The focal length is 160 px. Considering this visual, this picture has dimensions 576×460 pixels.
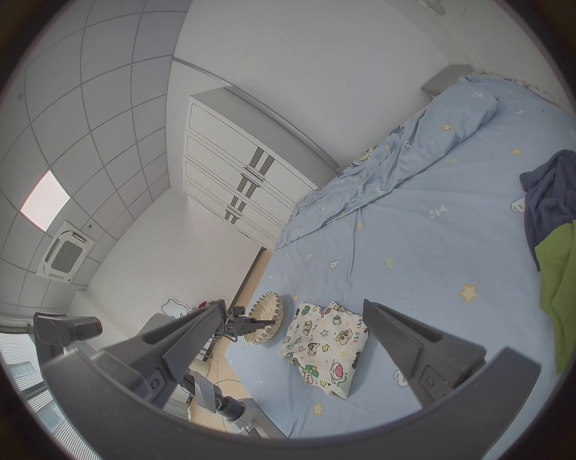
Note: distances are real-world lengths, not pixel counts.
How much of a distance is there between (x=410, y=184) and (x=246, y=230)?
7.535 ft

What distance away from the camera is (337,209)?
812 mm

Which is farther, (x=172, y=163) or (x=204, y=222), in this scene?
(x=204, y=222)

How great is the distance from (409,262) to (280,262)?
878 millimetres

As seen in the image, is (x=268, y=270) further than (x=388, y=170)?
Yes

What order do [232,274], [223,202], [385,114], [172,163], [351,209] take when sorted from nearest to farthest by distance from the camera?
[351,209] < [385,114] < [223,202] < [172,163] < [232,274]

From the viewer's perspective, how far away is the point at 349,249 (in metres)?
0.581

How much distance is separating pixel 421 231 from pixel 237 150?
60.06 inches

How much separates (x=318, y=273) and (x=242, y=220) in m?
1.840

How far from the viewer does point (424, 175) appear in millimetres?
423

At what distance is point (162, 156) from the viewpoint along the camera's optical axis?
2.363m

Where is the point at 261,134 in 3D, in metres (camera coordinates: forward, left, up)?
(1.257, 0.236, 0.867)

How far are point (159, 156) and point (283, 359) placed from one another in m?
3.589

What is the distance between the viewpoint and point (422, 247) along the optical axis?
322mm

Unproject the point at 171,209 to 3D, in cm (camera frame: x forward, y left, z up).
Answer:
(322.7, 281.0, 51.5)

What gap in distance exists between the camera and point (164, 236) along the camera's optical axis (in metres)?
2.980

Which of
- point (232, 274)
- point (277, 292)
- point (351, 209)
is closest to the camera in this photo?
point (351, 209)

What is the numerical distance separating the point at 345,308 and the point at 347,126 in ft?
5.176

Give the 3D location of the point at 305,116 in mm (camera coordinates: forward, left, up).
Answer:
(1337, -184, 1155)

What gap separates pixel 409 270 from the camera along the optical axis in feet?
1.059

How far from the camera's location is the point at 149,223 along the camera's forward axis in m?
2.854

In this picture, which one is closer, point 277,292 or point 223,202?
point 277,292

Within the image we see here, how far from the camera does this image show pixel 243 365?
63.1 cm
